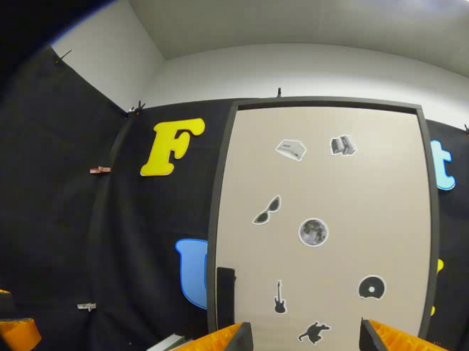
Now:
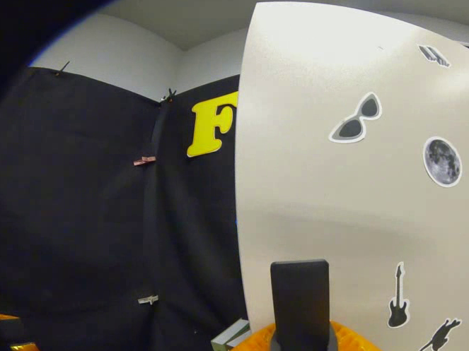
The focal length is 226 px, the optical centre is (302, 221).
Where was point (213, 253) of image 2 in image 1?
[157, 270]
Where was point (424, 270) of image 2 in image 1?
[290, 292]
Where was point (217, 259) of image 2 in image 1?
[160, 276]
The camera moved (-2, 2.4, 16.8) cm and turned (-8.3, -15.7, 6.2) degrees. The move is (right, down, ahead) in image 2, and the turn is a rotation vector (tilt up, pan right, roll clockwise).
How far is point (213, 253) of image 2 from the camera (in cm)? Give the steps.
Same point in image 1: (157, 270)
Lens distortion: too large to triangulate
Depth by eye ≈ 77.0 cm
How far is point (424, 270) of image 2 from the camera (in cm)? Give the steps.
Same point in image 1: (290, 292)
Lens distortion: too large to triangulate
Depth by eye ≈ 17.1 cm
